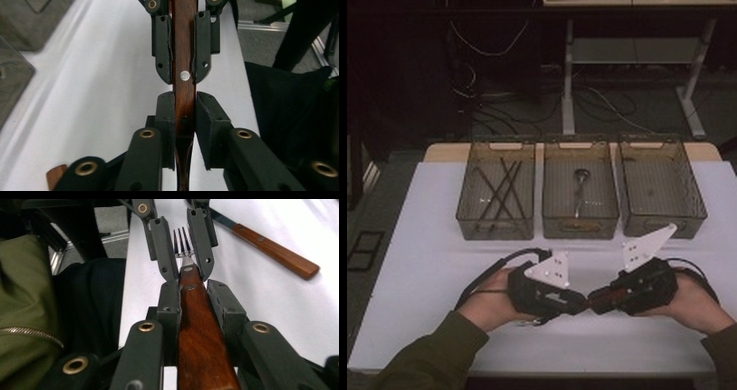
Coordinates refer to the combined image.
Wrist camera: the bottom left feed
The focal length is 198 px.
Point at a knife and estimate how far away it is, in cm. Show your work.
Location: (271, 248)
Opposite edges: (215, 220), (315, 274)
Size in pixels = √((315 - 215)² + (274 - 220)²) = 114 px
Physical size ≈ 12.5 cm
Depth = focal length × physical size / size in pixels = 198 × 12.5 / 114 = 21.7 cm
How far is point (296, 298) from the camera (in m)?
0.18
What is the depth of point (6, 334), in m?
0.20
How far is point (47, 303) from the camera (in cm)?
24.1
